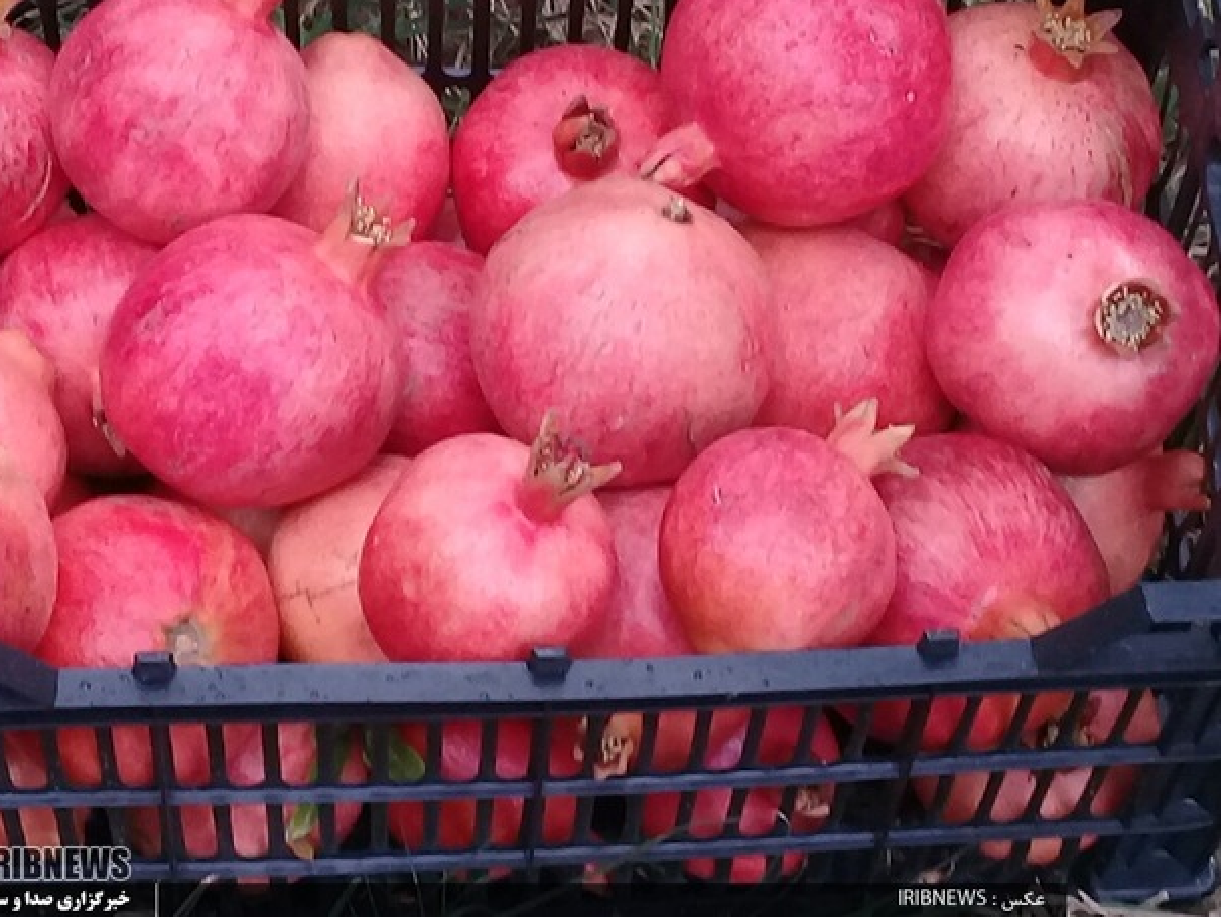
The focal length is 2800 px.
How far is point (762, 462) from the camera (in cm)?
83.9
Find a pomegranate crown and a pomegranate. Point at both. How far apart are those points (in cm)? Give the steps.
Pomegranate crown: at (1074, 27), depth ≈ 94.7 cm
Pomegranate: at (182, 99), depth ≈ 89.9 cm
Gap in the image plane ≈ 29.7 cm
Depth gap = 94.7 − 89.9 = 4.8 cm
Straight-line distance = √(gap in the image plane² + depth gap²) = √(29.7² + 4.8²) = 30.1 cm
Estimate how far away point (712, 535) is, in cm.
83.3
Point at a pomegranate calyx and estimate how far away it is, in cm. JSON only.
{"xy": [559, 472], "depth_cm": 81.6}
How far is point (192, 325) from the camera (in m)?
0.855
